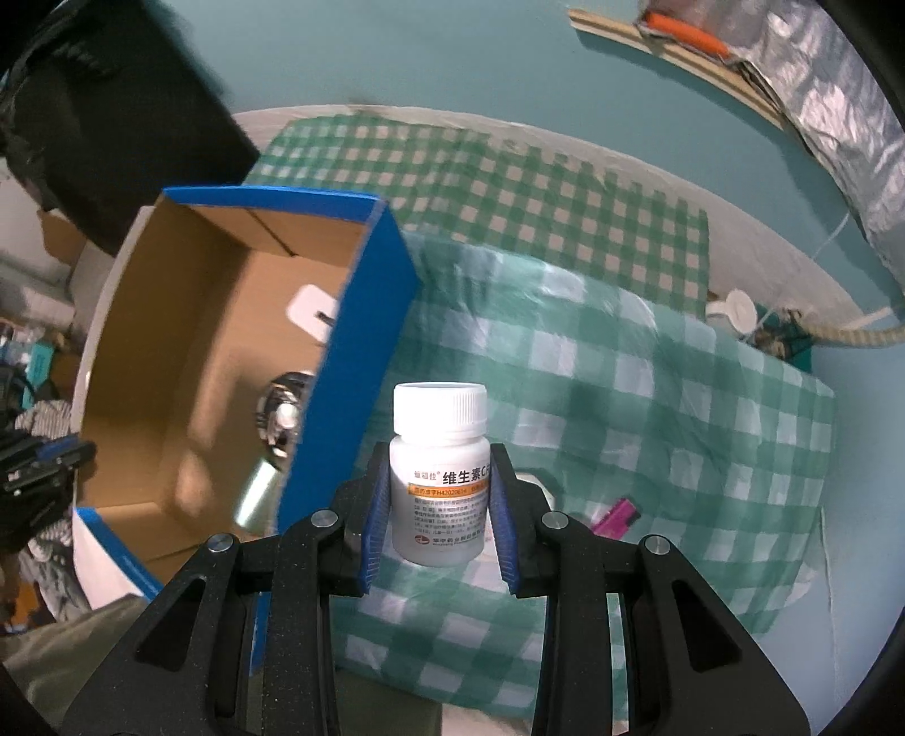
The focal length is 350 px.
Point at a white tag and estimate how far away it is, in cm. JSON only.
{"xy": [312, 307], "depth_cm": 21.3}
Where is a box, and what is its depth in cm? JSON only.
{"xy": [190, 333], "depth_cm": 28.9}
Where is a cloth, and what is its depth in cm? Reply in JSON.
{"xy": [466, 185], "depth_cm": 64.1}
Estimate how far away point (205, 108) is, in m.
0.663
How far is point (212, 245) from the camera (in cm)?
28.3
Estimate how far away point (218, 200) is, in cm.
20.2
